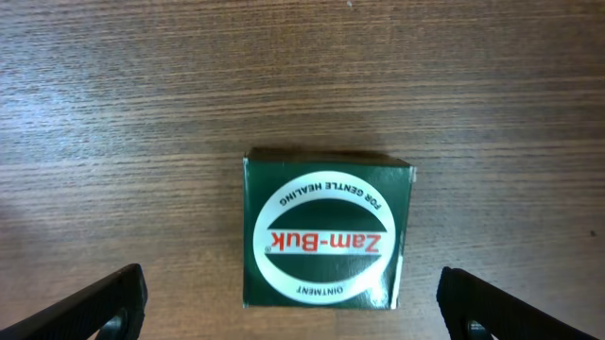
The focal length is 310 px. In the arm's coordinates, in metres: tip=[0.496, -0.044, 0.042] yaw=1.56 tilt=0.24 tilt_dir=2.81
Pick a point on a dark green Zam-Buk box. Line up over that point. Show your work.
Dark green Zam-Buk box: at (326, 204)
Going straight down, the gripper lands at: (294, 244)
Offset right in the picture ≈ 0.012 m
Offset up in the picture ≈ 0.016 m
Picture right, in the arm's axes = (cos(yaw), sin(yaw)) = (cos(1.56), sin(1.56)) = (0.011, 1.000)
Picture up, in the arm's axes = (-sin(yaw), cos(yaw)) = (-1.000, 0.011)
Move = offset right × picture right + offset up × picture up = 0.012 × (0.011, 1.000) + 0.016 × (-1.000, 0.011) = (-0.016, 0.012) m
New position = tip + move = (0.496, -0.044) + (-0.016, 0.012) = (0.480, -0.032) m
Length of the move = √((-0.016)² + 0.012²) = 0.02000 m
Already lined up (within 0.02 m)? 0.02000 ≥ 0.02, so no
